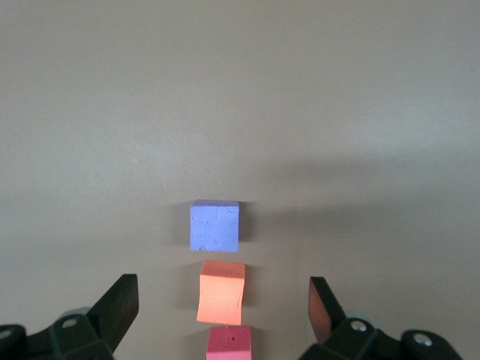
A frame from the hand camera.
[request] Compared with the jaws, is the block @ x=214, y=217 on the left or the right?
[reply] Left
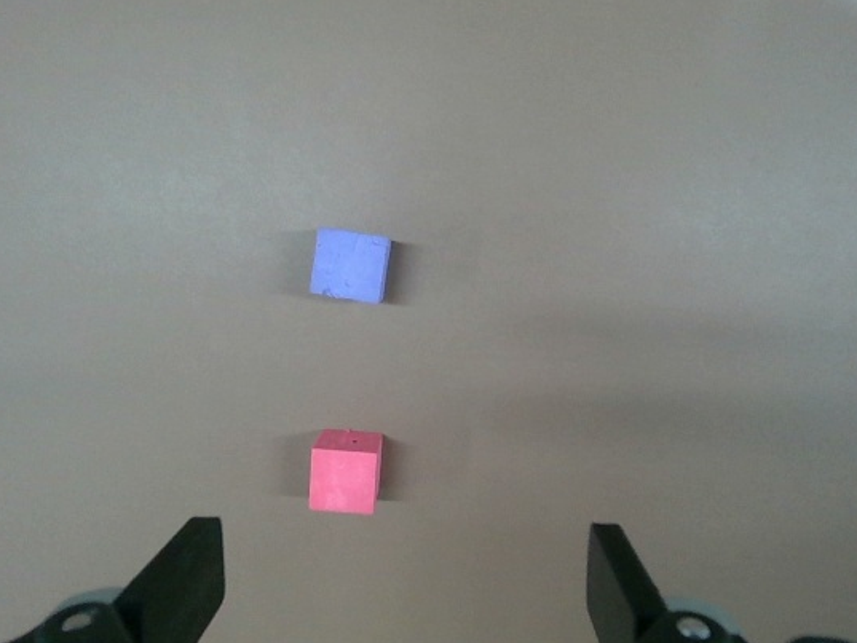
[request] Compared with the jaws, is the block @ x=350, y=260 on the left or the right?
[reply] Left
